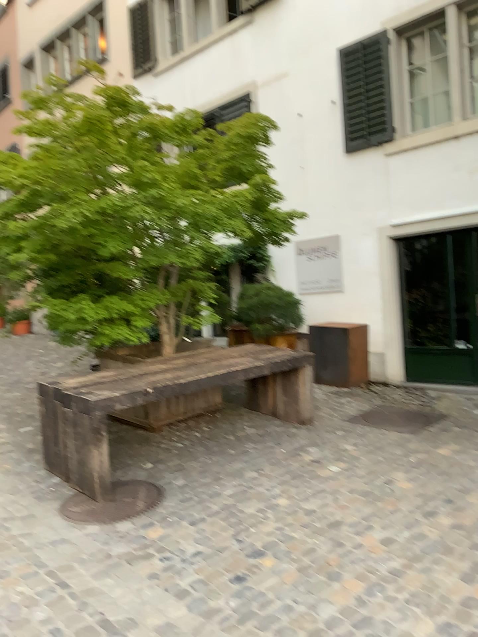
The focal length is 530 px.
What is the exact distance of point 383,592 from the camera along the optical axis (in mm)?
2559

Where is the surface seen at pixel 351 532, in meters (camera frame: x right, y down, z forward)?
(0.66, 1.28, 3.15)

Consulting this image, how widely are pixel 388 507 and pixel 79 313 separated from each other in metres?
2.86

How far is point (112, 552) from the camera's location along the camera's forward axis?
3047 mm

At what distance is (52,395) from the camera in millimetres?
4188

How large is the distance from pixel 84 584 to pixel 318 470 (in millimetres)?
2006

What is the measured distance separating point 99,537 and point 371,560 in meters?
1.60

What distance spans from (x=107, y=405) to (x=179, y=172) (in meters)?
2.07

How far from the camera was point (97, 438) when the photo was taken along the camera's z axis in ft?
12.5

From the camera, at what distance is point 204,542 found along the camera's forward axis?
3119 millimetres

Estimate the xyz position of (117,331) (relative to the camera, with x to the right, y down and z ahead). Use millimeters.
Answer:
(-1107, 129, 4785)

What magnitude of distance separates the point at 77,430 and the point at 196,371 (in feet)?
3.75

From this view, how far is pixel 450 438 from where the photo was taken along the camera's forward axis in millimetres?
4789

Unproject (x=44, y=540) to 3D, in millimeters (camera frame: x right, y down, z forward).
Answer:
(-1181, 1353, 3217)

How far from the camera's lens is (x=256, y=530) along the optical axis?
3236 mm

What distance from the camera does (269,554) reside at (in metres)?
2.95

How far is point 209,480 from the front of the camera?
4023mm
